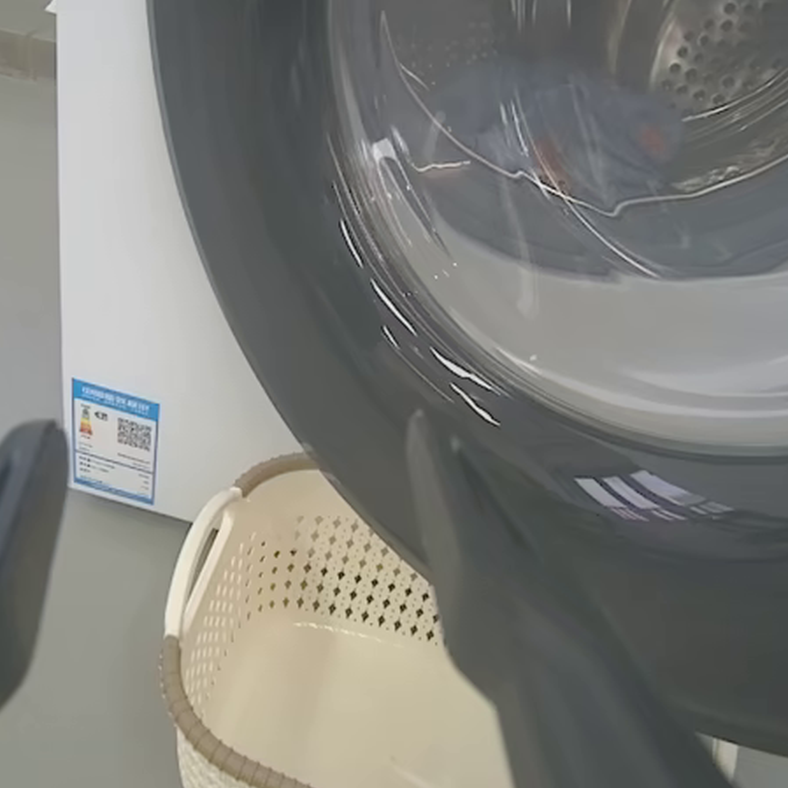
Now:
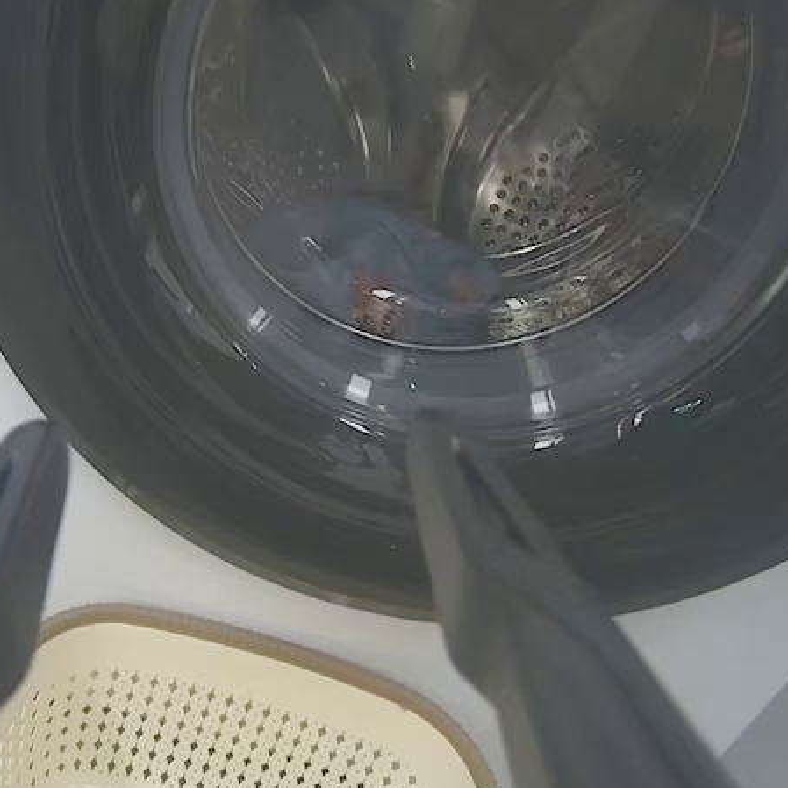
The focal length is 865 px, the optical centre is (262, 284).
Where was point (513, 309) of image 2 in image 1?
[701, 161]
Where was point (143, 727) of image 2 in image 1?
[344, 569]
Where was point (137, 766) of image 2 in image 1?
[340, 605]
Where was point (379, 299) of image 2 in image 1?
[559, 156]
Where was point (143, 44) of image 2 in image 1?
out of view
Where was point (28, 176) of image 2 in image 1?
[229, 49]
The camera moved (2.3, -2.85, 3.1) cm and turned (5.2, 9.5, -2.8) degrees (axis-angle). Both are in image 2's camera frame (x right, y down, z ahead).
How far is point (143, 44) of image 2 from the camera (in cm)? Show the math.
Same point in image 1: out of view, so can't triangulate
Depth ~ 37.3 cm
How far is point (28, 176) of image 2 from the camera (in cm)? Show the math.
Same point in image 1: (229, 49)
Lens distortion: small
Without the rotation = (229, 49) rotated by (-5.2, -9.5, 2.8) degrees = (95, 123)
Shift in x = 95 - 28 = 67 px
Pixels from centre = 95 - 262 = -167 px
Depth = (focal length * move right - pixels from centre * move ahead) / shift = (865 * 2.3 - (-167) * 3.1) / 67 = (1989.5 - (-517.7)) / 67 = 2507.2 / 67 = 37.4 cm
